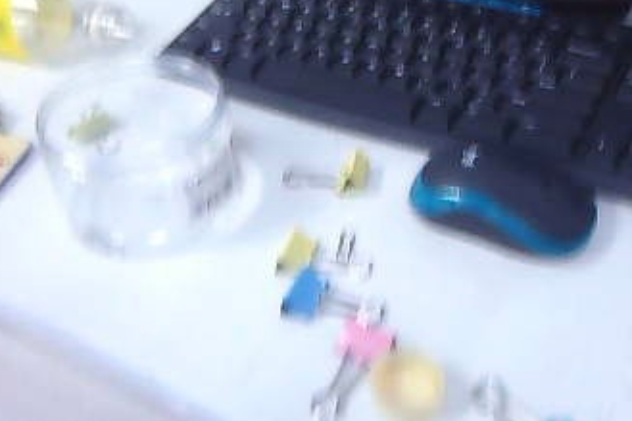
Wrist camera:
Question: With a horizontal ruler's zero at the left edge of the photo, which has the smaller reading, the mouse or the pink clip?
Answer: the pink clip

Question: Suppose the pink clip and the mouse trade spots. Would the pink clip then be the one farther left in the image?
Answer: no

